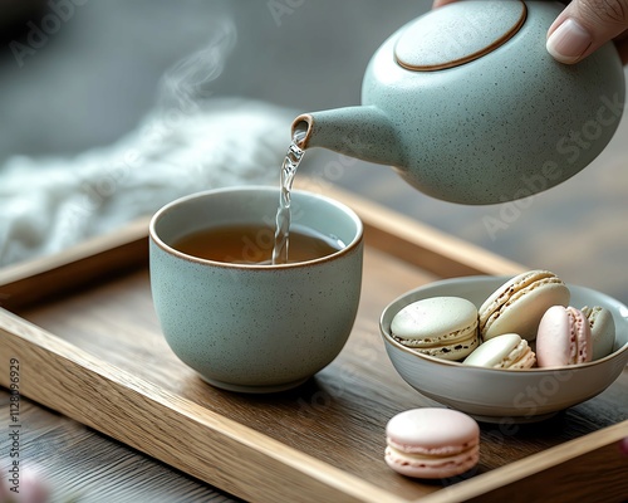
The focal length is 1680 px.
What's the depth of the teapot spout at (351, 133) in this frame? 755 mm
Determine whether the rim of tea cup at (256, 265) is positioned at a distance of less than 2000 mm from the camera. yes
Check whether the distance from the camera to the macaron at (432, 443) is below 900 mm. yes
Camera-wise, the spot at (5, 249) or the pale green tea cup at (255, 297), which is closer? the pale green tea cup at (255, 297)
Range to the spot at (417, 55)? 754 mm
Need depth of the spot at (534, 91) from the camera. 738 mm
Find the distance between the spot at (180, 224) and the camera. 801 mm
